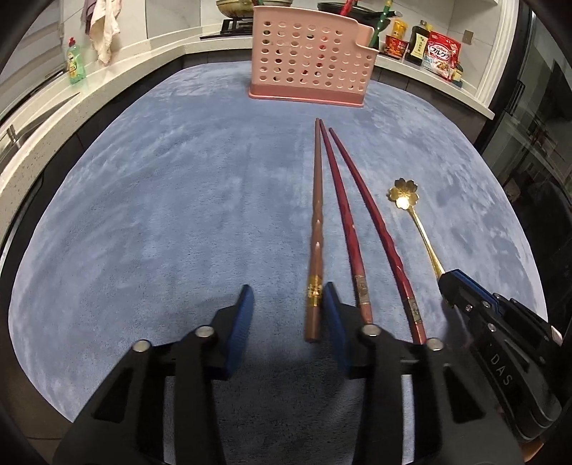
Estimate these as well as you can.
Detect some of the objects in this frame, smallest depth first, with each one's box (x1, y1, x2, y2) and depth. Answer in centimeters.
- dark red chopstick: [329, 128, 426, 344]; 11.2 cm
- brown wooden chopstick: [305, 118, 323, 342]; 11.6 cm
- dark red chopstick: [319, 119, 373, 324]; 13.6 cm

